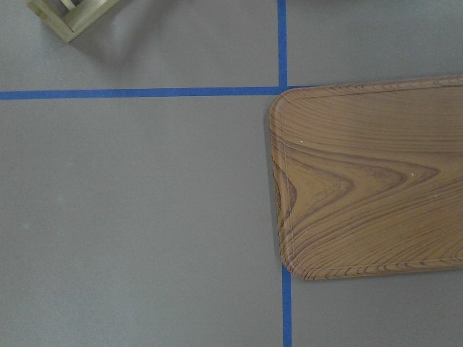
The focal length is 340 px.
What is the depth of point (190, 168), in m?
0.390
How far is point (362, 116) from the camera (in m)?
0.376
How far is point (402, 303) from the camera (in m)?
0.378
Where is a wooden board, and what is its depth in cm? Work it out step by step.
Position in the image: (367, 155)
Edge pixels: (364, 84), (380, 274)
Size in pixels = sqrt((380 - 364)^2 + (274 - 84)^2) = 191 px
Real size: about 21.1 cm
Depth = focal length * real size / size in pixels = 340 * 21.1 / 191 = 37.6 cm
